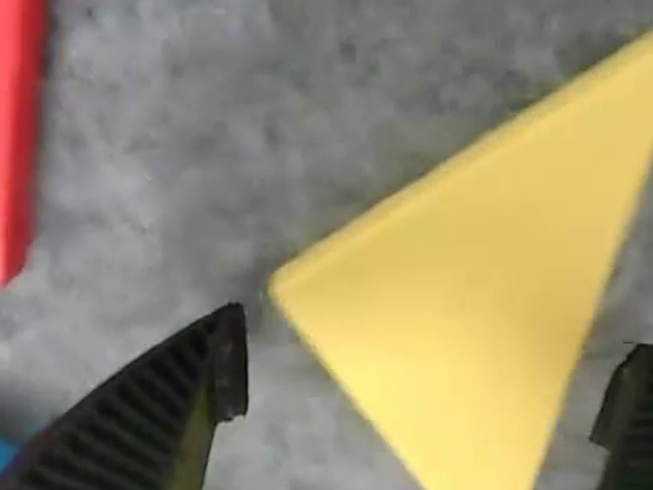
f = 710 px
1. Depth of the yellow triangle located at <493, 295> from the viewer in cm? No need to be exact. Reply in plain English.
From where the picture was taken, the yellow triangle located at <493, 295> is about 11 cm away.
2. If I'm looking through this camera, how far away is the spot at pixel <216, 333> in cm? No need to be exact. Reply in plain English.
Looking through the camera, the spot at pixel <216, 333> is about 11 cm away.
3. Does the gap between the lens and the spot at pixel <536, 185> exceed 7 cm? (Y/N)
Y
